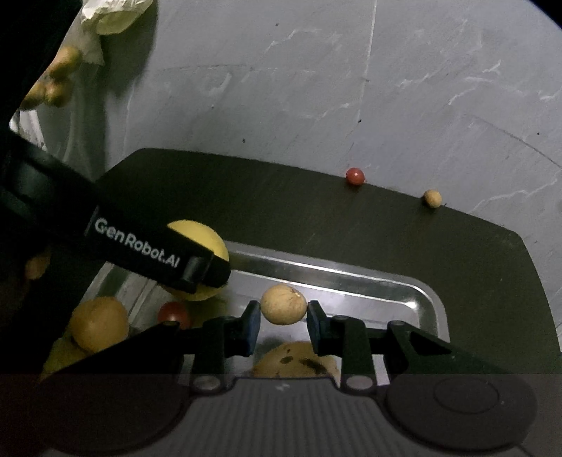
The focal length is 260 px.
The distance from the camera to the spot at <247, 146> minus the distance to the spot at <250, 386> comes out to 31.2cm.
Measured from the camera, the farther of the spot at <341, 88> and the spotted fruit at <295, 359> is the spot at <341, 88>.
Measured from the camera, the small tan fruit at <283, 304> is 13.6cm away.
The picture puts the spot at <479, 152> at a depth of 26.2cm.
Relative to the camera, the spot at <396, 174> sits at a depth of 32.9cm.
